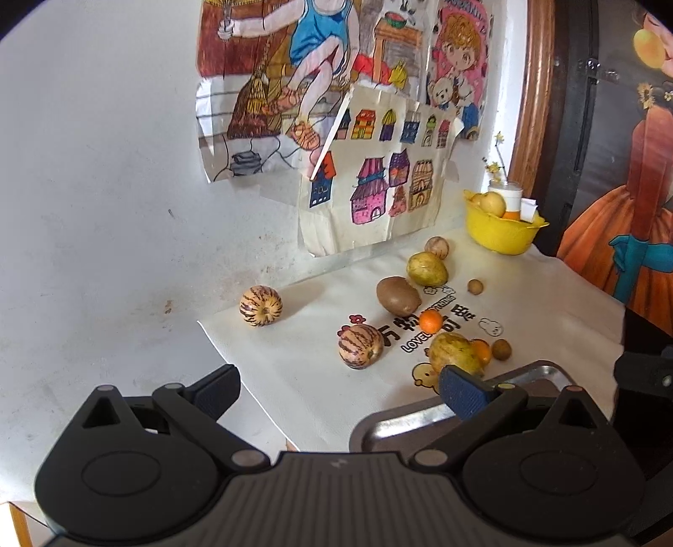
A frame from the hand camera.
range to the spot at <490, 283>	54.1 cm
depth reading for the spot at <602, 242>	70.1 cm
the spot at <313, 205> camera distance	43.4 cm
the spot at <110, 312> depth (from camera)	30.1 cm
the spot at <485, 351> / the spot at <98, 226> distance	46.4 cm
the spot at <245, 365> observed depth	33.5 cm
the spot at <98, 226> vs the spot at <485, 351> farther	The spot at <485, 351>
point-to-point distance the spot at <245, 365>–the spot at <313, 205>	23.9 cm
